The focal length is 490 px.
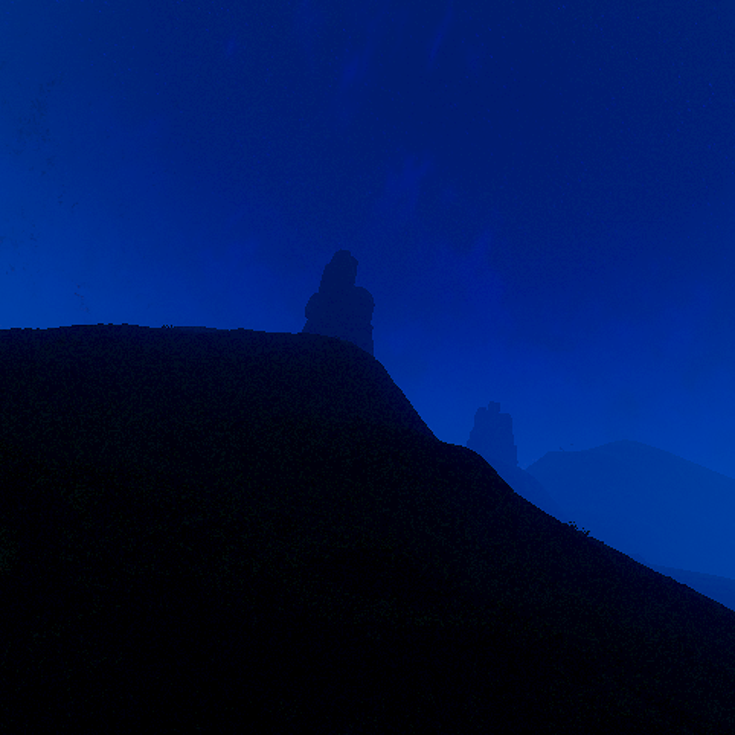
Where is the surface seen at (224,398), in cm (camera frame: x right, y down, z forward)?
(-843, 185, 2963)

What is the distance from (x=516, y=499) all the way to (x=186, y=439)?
1946 cm

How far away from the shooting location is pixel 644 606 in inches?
955

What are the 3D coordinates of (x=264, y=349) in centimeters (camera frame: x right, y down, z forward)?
(-874, -150, 4223)

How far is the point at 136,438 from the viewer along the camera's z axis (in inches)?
924

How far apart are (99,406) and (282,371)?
14.6m

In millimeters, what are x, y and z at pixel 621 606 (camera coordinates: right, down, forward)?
(12625, 11867, 23916)

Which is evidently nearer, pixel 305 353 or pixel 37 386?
pixel 37 386

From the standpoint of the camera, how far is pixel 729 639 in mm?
23965

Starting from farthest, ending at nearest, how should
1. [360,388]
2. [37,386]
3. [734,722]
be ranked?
[360,388] > [37,386] > [734,722]

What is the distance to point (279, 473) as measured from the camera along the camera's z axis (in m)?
21.5

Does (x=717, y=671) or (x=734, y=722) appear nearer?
(x=734, y=722)

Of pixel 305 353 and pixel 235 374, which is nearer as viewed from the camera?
pixel 235 374

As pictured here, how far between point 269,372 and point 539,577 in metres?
22.8

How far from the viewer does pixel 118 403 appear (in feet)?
85.9

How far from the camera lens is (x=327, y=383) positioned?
130ft

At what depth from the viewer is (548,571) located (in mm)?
25042

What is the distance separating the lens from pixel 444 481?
26563 millimetres

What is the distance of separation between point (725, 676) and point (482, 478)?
44.8ft

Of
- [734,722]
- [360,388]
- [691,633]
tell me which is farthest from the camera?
[360,388]

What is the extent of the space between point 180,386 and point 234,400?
3395 millimetres

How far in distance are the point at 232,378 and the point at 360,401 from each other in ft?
34.7

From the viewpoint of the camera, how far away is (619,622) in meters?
21.6
